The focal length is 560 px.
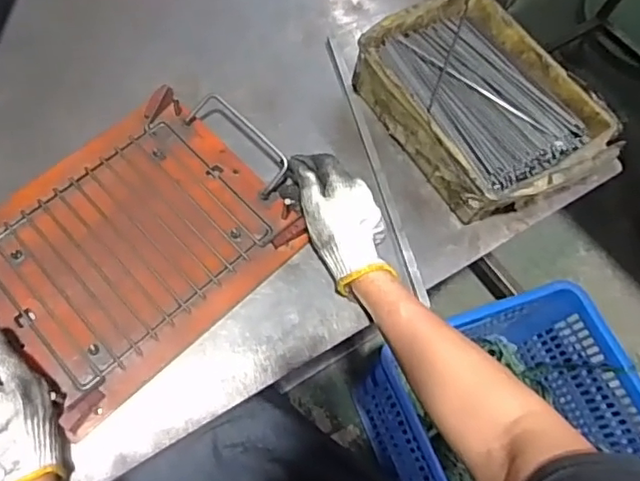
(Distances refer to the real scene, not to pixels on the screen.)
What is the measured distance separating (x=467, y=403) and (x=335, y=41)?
1.557 feet

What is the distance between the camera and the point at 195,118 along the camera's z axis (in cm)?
62.7

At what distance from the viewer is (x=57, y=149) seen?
0.612 m

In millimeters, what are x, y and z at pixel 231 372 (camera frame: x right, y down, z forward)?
(-87, 127, 543)

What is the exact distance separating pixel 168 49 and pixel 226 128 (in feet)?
0.448

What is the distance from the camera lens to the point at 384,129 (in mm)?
671

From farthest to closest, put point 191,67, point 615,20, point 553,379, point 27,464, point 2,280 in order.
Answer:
1. point 615,20
2. point 553,379
3. point 191,67
4. point 2,280
5. point 27,464

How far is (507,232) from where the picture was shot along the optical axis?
64.8 centimetres

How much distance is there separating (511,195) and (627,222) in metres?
1.220

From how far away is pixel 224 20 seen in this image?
0.713m

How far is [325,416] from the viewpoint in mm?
1221

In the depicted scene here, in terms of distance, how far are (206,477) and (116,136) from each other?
0.416 metres

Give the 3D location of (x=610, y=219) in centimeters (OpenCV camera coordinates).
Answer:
(78.0, -6.1, 165.5)

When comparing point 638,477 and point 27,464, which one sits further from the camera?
point 27,464

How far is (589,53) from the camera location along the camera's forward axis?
66.56 inches

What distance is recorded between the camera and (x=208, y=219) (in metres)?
0.582

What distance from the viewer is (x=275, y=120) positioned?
65.7 centimetres

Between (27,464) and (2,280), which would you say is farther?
(2,280)

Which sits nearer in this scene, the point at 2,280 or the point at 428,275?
the point at 2,280

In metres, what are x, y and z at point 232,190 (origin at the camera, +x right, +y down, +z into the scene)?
(-0.096, -0.054, 0.604)

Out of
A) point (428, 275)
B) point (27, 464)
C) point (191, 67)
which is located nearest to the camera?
point (27, 464)

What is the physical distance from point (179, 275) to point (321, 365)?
72.4cm

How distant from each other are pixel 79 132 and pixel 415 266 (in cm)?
40.6
